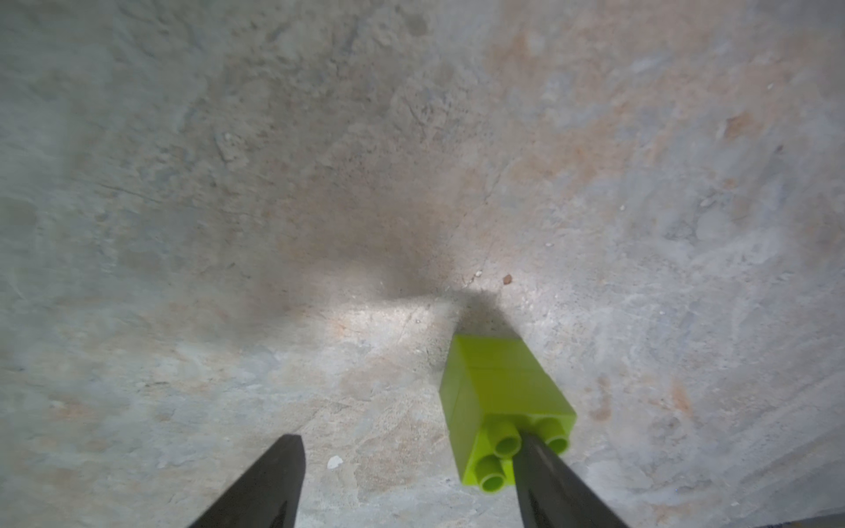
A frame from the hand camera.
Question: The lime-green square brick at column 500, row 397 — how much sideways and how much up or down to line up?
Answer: right by 0.027 m, up by 0.016 m

